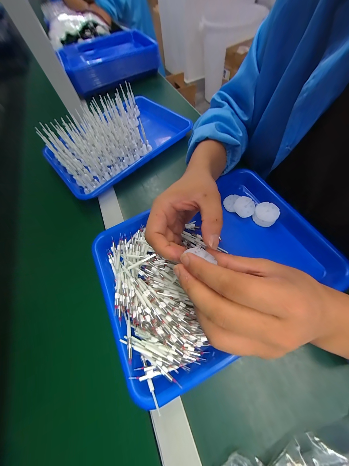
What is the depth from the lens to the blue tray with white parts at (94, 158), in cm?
39.5
